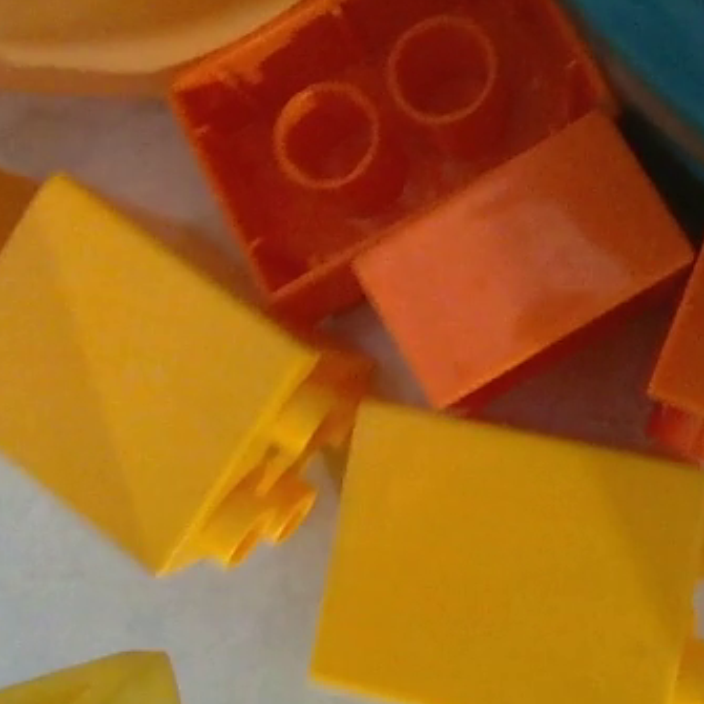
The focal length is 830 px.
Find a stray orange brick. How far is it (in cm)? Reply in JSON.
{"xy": [564, 236], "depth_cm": 8.6}
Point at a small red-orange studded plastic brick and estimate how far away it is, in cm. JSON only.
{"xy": [427, 68], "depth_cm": 10.3}
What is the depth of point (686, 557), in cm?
8.4
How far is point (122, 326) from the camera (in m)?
0.09
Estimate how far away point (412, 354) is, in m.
0.09
